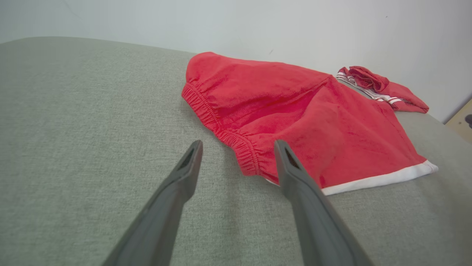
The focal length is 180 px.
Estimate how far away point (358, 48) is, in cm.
62.1
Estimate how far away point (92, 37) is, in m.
0.464
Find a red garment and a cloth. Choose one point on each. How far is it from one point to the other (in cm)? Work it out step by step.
Red garment: pixel (259, 102), depth ≈ 19.6 cm
Cloth: pixel (385, 91), depth ≈ 37.6 cm
Offset in the image plane ≈ 30.3 cm
Depth offset = 37.6 - 19.6 = 18.0 cm
Straight-line distance = sqrt(offset in the image plane^2 + depth offset^2) = sqrt(30.3^2 + 18.0^2) = 35.2 cm
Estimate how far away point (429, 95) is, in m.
0.832
